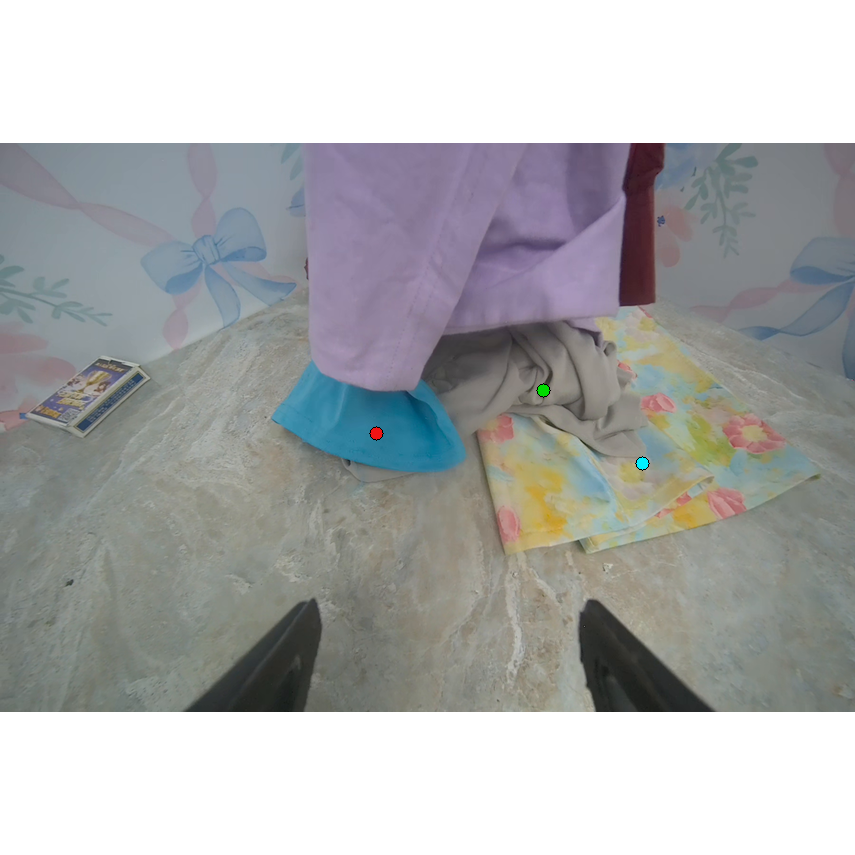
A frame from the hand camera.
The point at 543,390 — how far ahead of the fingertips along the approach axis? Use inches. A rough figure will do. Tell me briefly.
About 9 in, forward only.

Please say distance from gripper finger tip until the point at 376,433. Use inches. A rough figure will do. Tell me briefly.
9 in from the fingertips.

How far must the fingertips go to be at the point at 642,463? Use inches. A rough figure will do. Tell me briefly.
About 11 in from the point at 642,463.

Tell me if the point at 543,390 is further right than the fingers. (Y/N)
Y

